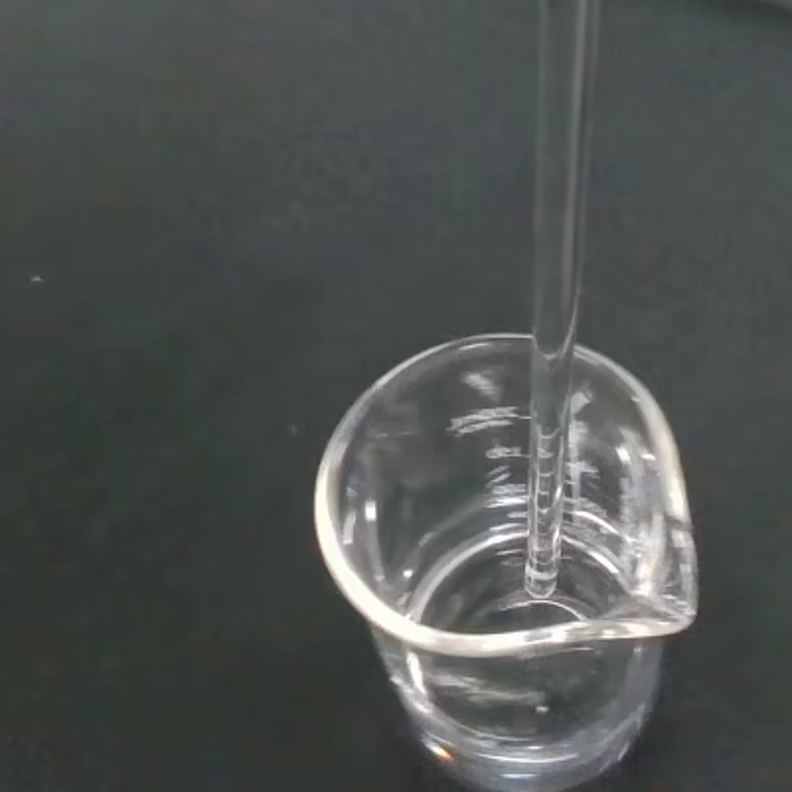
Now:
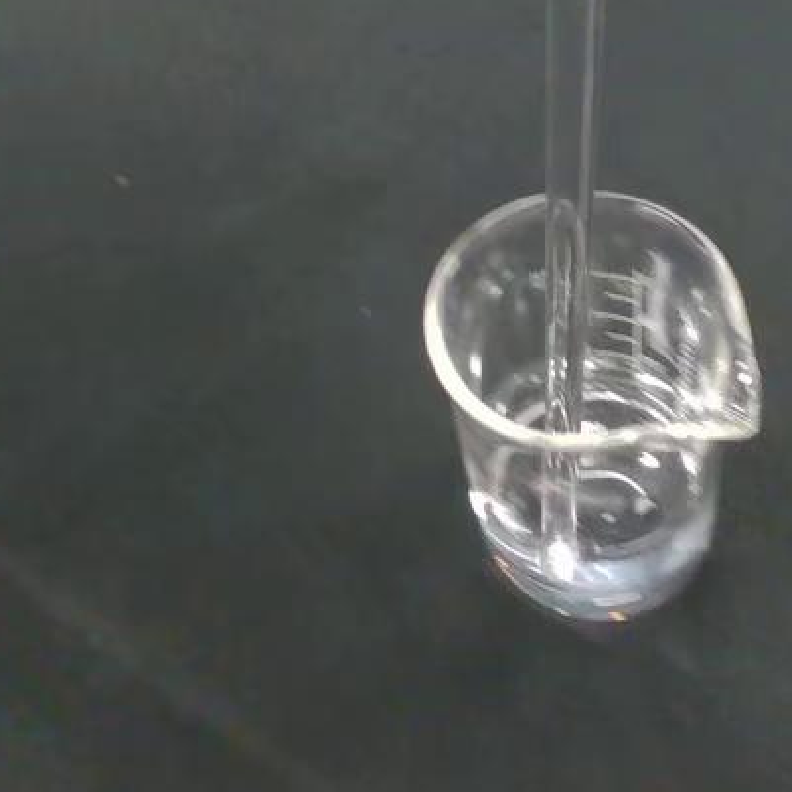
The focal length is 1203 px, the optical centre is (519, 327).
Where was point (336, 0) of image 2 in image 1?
[276, 78]
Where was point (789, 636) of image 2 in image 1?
out of view
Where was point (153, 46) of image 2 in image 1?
[77, 128]
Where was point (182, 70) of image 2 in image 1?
[107, 154]
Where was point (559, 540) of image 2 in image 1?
[481, 730]
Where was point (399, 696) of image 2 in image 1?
out of view
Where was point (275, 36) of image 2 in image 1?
[209, 117]
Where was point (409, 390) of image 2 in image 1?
hidden
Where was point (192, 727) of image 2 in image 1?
out of view
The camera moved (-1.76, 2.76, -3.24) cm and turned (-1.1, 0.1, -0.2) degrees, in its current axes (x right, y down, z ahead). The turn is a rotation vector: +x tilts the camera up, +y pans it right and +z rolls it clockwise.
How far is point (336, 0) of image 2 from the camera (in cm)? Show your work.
Same point in image 1: (276, 78)
Lens distortion: small
With the camera's turn undone = (276, 78) rotated by (1.1, -0.1, 0.2) degrees = (274, 53)
Parallax in x = 274 - 336 = -62 px
Pixels from centre = 274 - 519 = -245 px
Depth = (focal length · move right - pixels from centre · move ahead) / parallax = (1203 · (-1.76) - (-245) · (-3.24)) / (-62) = (-2117.28 - 793.8) / (-62) = -2911.08 / (-62) = 47.0 cm
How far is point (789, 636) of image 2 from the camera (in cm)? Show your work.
Same point in image 1: out of view, so can't triangulate
Depth by eye ≈ 31.4 cm
